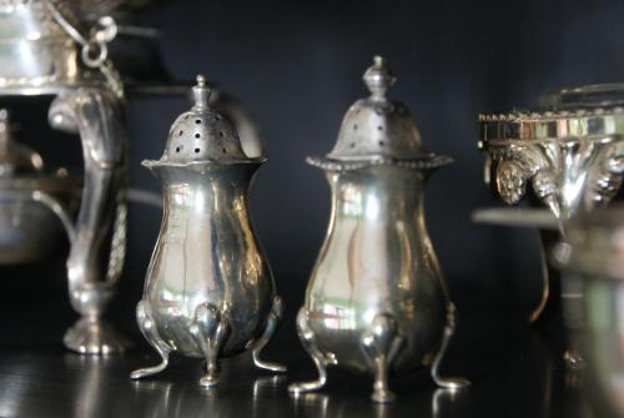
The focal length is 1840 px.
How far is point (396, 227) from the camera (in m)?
0.488
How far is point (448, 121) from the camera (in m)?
0.691
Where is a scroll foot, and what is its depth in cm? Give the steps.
Location: (312, 353)
Opposite edges: (305, 308), (313, 389)
Size in the image = √((313 - 305)² + (389 - 308)²) = 81 px
Actual size ≈ 2.2 cm
Distance = focal length · actual size / size in the image = 1840 · 2.2 / 81 = 50.0 cm
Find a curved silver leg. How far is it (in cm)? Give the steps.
Location: (96, 213)
Opposite edges: (94, 89), (96, 353)
Size in the image = √((96 - 94)² + (353 - 89)²) = 264 px
Actual size ≈ 8.4 cm
Distance = focal length · actual size / size in the image = 1840 · 8.4 / 264 = 58.5 cm
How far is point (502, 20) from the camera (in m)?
0.675
